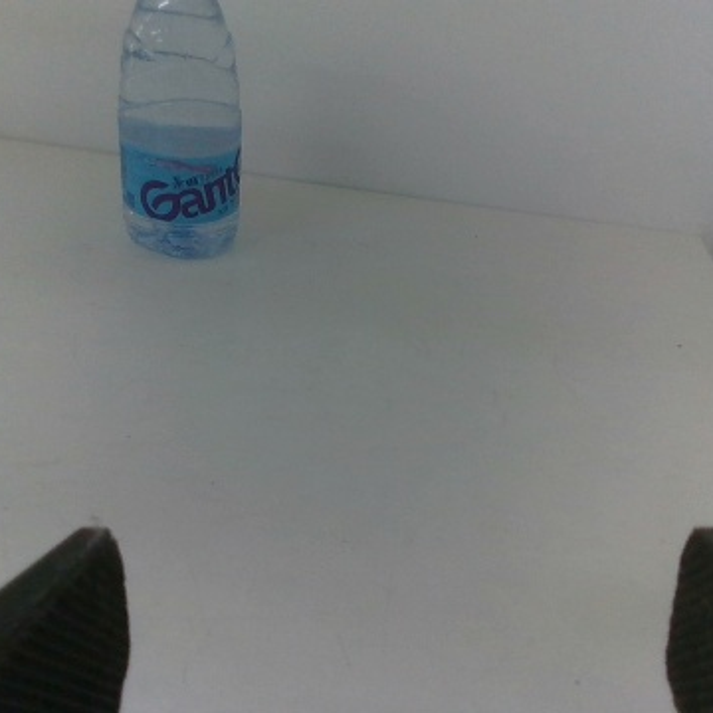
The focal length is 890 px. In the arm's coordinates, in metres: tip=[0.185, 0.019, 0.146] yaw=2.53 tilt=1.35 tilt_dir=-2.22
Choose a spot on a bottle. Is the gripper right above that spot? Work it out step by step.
Bottle: pixel (179, 72)
Going straight down, the gripper lands: below the image
Offset right in the image ≈ -0.090 m
Offset up in the image ≈ 0.383 m
Image right, in the arm's axes = (cos(yaw), sin(yaw)) = (cos(2.53), sin(2.53)) = (-0.819, 0.574)
Image up, in the arm's axes = (-sin(yaw), cos(yaw)) = (-0.574, -0.819)
Move = offset right × image right + offset up × image up = -0.090 × (-0.819, 0.574) + 0.383 × (-0.574, -0.819) = (-0.146, -0.365) m
New position = tip + move = (0.185, 0.019) + (-0.146, -0.365) = (0.039, -0.346) m
Distance to move = √((-0.146)² + (-0.365)²) = 0.393 m
Lined up (within 0.02 m)? 0.393 ≥ 0.02, so no
